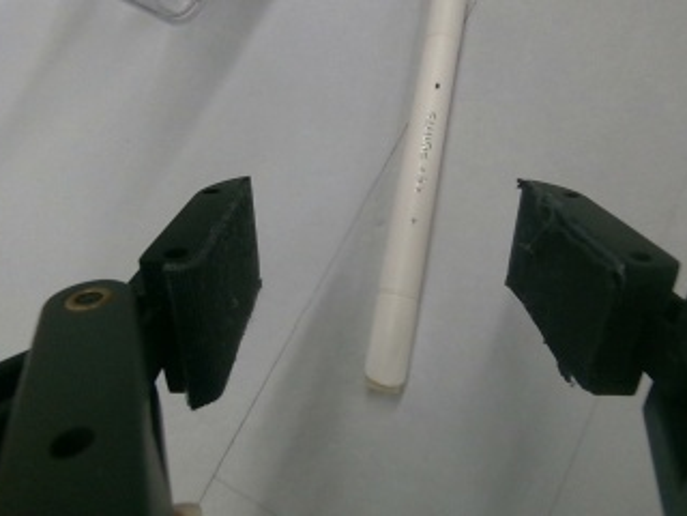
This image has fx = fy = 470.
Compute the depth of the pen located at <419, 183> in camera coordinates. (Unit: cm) The depth is 14.5 cm.
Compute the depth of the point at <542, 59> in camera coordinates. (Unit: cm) Maybe 16.5 cm.
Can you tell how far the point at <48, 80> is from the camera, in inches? 7.1 in or so.
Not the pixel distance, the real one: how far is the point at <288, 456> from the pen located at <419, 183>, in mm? The distance is about 93 mm.
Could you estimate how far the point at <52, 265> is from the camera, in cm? Close to 16.2 cm.
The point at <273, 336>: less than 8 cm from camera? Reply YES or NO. NO
